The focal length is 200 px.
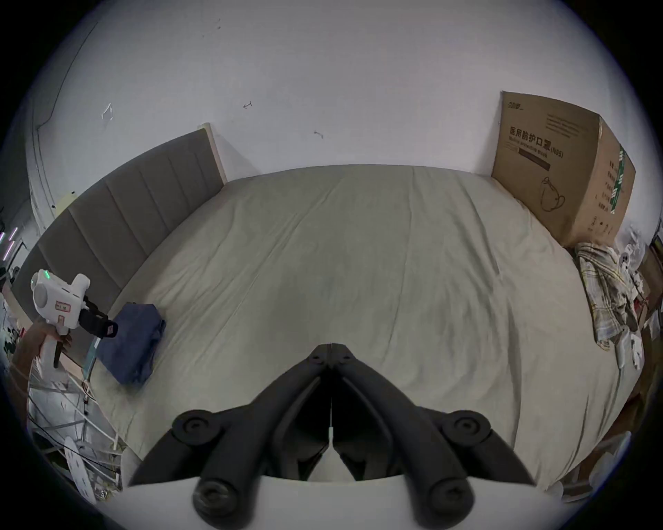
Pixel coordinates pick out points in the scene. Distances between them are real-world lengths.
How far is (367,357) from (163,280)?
1.750 ft

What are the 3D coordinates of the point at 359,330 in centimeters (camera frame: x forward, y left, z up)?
(27.4, -4.1, -9.5)

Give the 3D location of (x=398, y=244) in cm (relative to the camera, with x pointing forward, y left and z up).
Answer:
(40.3, -14.3, 4.5)

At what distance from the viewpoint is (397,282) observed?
32.9 centimetres

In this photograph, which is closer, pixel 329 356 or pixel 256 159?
pixel 329 356

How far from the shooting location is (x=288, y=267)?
1.262ft

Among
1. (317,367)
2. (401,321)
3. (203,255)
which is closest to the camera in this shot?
(317,367)

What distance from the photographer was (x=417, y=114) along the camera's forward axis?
2.157ft

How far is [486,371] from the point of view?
0.192 metres

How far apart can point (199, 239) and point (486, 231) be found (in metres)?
0.832

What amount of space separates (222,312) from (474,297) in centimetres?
45.4

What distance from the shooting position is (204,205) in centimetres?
75.2

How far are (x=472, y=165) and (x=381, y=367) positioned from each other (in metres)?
1.080

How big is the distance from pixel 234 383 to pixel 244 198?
67.3 centimetres

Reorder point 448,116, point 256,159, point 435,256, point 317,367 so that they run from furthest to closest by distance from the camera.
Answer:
point 256,159 > point 448,116 > point 435,256 > point 317,367

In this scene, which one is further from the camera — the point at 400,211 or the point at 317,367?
the point at 400,211

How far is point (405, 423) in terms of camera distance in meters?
0.046

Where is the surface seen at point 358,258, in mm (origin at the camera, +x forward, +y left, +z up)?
(383, -53, 13)

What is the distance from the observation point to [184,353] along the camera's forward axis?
258 millimetres

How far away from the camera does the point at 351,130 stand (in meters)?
0.766

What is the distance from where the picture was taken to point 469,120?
0.607 m

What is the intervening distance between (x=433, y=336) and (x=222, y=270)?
1.427 ft

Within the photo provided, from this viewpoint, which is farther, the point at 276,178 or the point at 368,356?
the point at 276,178
